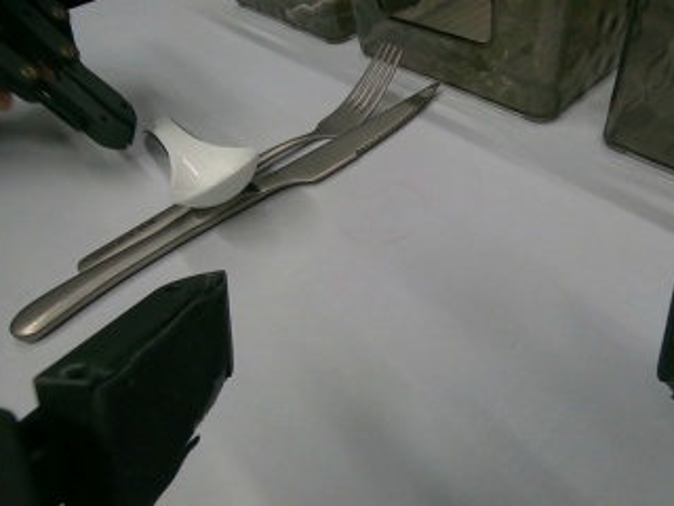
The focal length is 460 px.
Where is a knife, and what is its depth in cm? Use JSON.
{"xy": [62, 302], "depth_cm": 19.0}
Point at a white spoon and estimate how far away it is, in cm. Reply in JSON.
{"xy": [213, 169], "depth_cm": 20.7}
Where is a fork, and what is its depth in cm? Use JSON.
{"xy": [359, 104], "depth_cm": 26.2}
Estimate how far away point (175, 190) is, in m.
0.21
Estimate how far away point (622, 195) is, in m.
0.19
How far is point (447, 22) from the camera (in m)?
0.31
